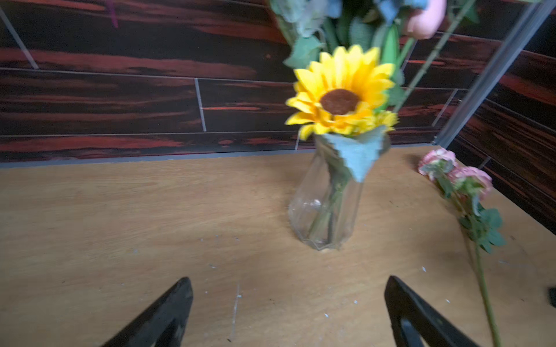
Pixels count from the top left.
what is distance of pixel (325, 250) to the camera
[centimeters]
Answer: 31.4 centimeters.
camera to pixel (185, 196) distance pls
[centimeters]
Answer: 35.8 centimeters.
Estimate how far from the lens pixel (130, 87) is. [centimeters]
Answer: 34.7 centimeters.
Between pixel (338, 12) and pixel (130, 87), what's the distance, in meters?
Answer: 0.363 meters.
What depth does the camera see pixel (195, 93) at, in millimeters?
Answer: 381 millimeters.
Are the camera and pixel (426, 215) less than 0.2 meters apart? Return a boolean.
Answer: False
